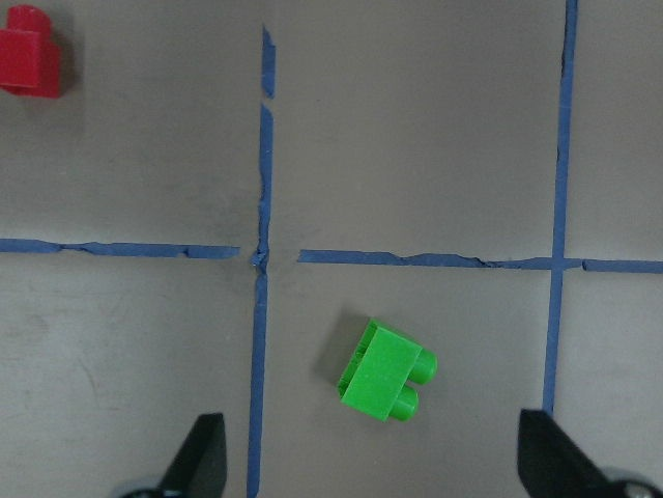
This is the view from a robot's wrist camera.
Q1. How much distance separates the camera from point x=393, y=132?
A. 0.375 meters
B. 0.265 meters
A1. A.

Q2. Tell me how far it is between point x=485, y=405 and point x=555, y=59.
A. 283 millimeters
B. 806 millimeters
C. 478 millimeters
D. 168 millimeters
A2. A.

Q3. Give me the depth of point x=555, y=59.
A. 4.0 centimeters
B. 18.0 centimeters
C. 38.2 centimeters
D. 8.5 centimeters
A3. C.

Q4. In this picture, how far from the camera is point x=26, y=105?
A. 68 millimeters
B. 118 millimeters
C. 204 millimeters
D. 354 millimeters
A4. D.

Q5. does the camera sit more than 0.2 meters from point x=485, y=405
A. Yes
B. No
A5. A.

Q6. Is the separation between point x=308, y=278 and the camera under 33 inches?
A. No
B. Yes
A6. B.

